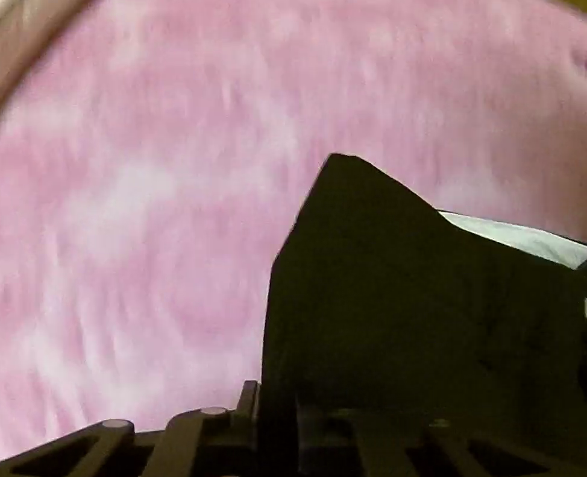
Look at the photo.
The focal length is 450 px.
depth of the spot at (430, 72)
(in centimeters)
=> Roughly 38.3 cm
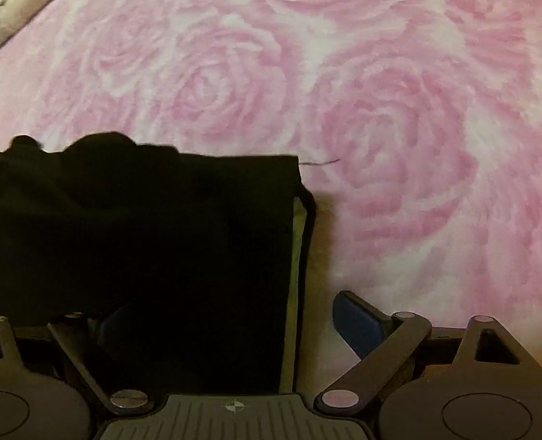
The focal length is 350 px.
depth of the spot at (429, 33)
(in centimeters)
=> Roughly 16.7 cm
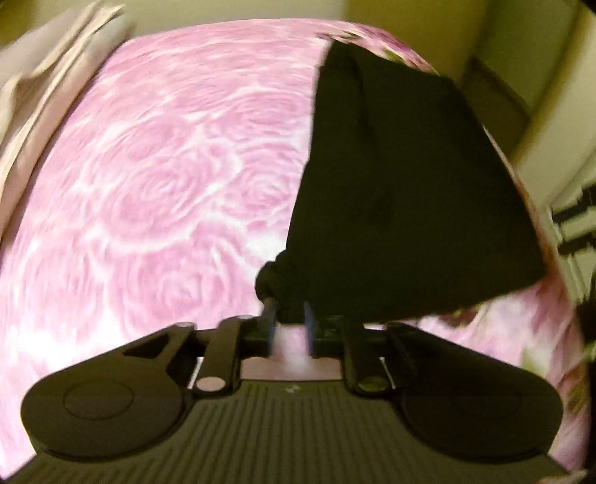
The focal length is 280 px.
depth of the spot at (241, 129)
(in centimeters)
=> Roughly 32.5 cm
